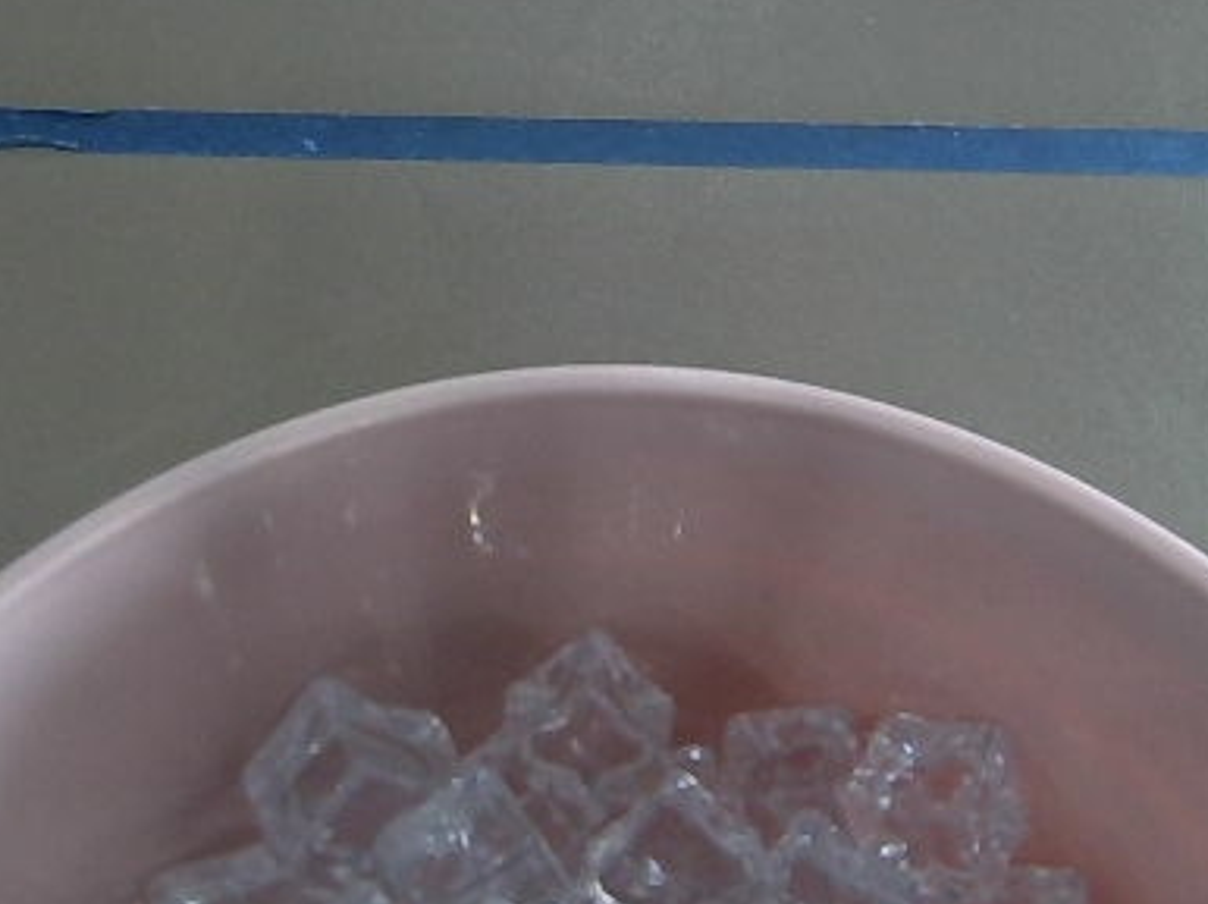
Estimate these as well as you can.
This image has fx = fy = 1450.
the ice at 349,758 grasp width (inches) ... 1.0
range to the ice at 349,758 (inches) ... 7.9
